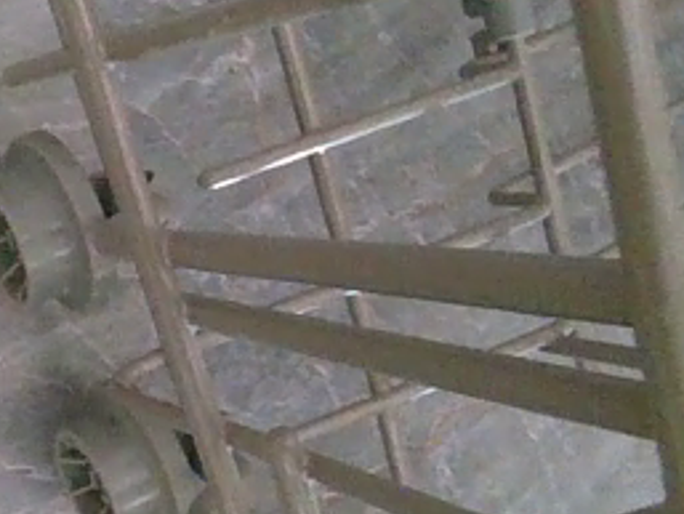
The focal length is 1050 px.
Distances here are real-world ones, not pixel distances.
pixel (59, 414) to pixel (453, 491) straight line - 12cm
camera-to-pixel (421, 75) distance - 27cm
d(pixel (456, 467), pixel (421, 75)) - 10cm
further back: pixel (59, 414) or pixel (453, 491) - pixel (453, 491)
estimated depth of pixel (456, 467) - 29cm
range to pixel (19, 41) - 21cm
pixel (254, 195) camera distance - 25cm
